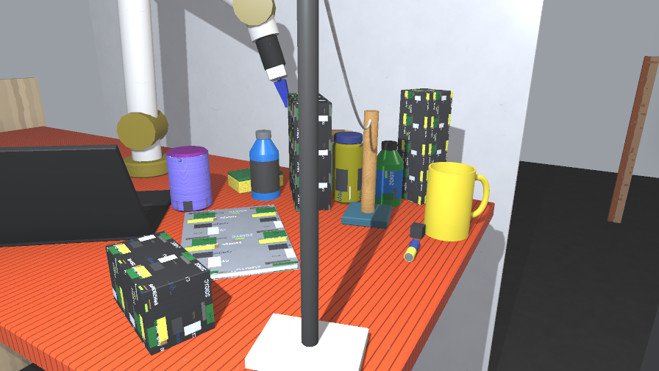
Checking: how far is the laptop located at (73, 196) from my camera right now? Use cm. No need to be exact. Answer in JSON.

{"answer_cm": 58}

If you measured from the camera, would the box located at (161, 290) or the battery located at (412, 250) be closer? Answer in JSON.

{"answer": "box"}

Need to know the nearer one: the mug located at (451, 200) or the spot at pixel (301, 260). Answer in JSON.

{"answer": "spot at pixel (301, 260)"}

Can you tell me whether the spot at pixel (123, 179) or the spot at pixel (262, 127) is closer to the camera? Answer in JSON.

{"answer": "spot at pixel (123, 179)"}

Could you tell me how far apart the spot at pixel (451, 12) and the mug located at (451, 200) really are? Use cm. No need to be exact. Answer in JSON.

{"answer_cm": 60}

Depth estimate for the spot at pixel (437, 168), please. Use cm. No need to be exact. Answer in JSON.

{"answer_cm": 71}

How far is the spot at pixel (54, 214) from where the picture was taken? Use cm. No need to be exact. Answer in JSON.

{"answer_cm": 60}

